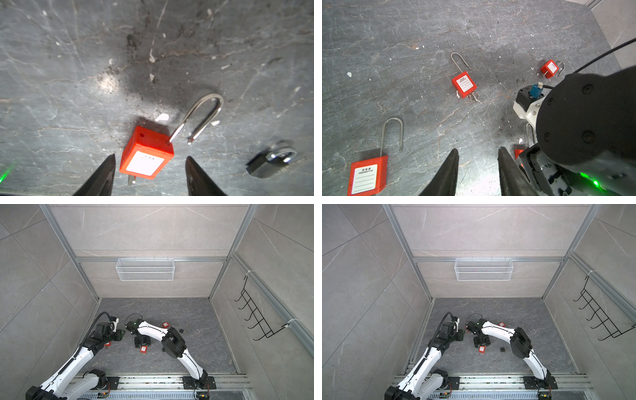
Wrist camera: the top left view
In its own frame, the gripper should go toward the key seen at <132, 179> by 2.2 cm to the left and 6.2 cm down.
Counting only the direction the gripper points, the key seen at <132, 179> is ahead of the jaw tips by 2.0 cm.
